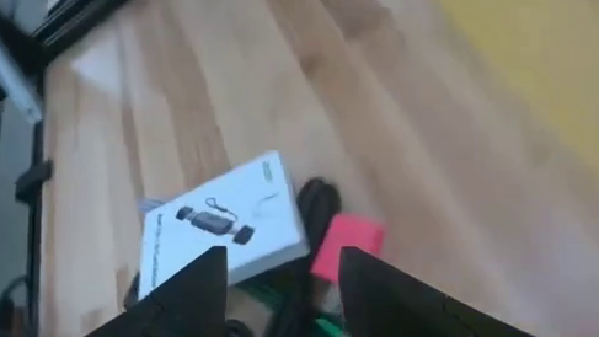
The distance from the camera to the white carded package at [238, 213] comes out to 26.5 cm.
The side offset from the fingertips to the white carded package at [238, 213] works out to 1.7 cm to the left.
